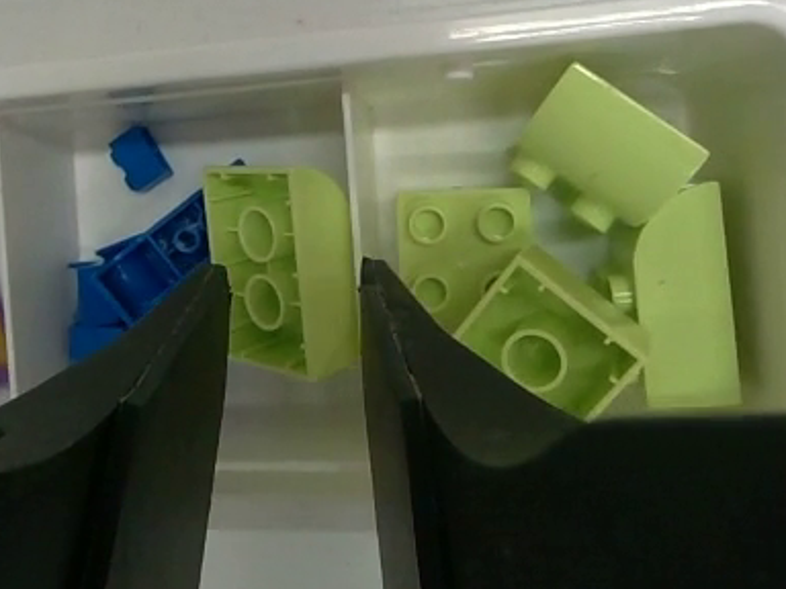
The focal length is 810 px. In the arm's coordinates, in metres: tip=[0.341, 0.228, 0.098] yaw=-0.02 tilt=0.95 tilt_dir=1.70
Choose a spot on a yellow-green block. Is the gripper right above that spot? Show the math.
Yellow-green block: at (275, 217)
Going straight down, the gripper lands at: (316, 273)
Error right in the image ≈ -0.009 m
Error up in the image ≈ 0.012 m
Image right, in the arm's axes = (cos(yaw), sin(yaw)) = (cos(-0.02), sin(-0.02)) = (1.000, -0.020)
Image up, in the arm's axes = (-sin(yaw), cos(yaw)) = (0.020, 1.000)
Move = error right × image right + error up × image up = -0.009 × (1.000, -0.020) + 0.012 × (0.020, 1.000) = (-0.009, 0.012) m
Target = tip + move = (0.341, 0.228) + (-0.009, 0.012) = (0.332, 0.240) m
Length of the move = √((-0.009)² + 0.012²) = 0.015 m
Lined up (within 0.02 m)? 0.015 < 0.02, so yes
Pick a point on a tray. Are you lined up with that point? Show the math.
Tray: at (584, 21)
Going straight down, the gripper lands at: (316, 273)
Error right in the image ≈ 0.055 m
Error up in the image ≈ 0.048 m
Image right, in the arm's axes = (cos(yaw), sin(yaw)) = (cos(-0.02), sin(-0.02)) = (1.000, -0.020)
Image up, in the arm's axes = (-sin(yaw), cos(yaw)) = (0.020, 1.000)
Move = error right × image right + error up × image up = 0.055 × (1.000, -0.020) + 0.048 × (0.020, 1.000) = (0.056, 0.047) m
Target = tip + move = (0.341, 0.228) + (0.056, 0.047) = (0.397, 0.275) m
Length of the move = √(0.056² + 0.047²) = 0.073 m
Lined up (within 0.02 m)? 0.073 ≥ 0.02, so no
